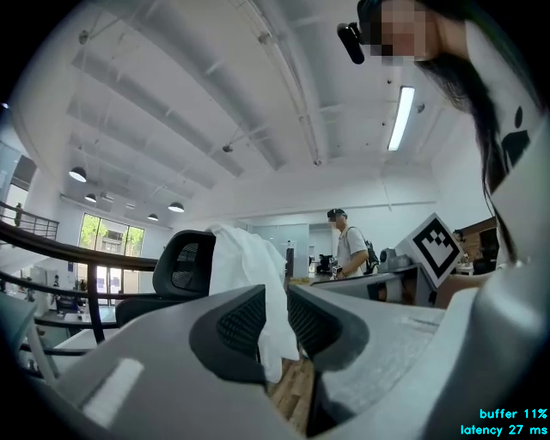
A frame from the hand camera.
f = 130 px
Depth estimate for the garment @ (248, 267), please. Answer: 0.22 m
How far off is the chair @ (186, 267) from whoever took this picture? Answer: 0.25 m
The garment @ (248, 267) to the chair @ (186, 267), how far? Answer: 0.16 m
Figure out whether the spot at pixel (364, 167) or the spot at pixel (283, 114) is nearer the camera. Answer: the spot at pixel (283, 114)
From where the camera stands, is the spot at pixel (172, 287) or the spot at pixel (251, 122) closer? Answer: the spot at pixel (172, 287)
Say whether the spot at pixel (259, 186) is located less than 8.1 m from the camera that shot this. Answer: yes
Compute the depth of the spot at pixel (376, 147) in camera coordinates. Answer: 2.23 m
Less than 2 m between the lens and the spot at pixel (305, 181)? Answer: no
